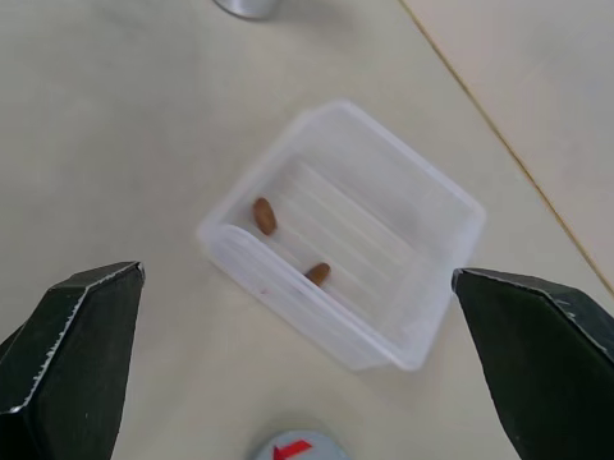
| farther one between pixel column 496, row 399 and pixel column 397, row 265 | pixel column 397, row 265 |
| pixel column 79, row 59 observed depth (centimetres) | 26.3 |
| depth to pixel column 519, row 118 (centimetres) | 40.8 |
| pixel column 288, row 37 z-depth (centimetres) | 33.9 |
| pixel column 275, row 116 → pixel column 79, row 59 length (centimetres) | 11.4 |
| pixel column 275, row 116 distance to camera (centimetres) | 30.3 |
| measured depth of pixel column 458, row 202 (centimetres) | 30.5 |
